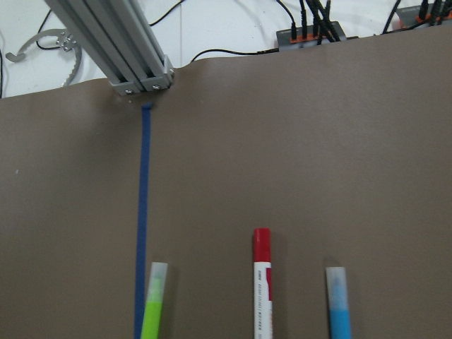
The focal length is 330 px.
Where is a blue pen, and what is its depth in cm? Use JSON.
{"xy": [336, 280], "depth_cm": 29.0}
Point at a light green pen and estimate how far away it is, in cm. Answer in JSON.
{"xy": [152, 310], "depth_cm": 30.8}
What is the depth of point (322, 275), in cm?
29.7
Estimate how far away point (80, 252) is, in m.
0.344
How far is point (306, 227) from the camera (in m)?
0.313
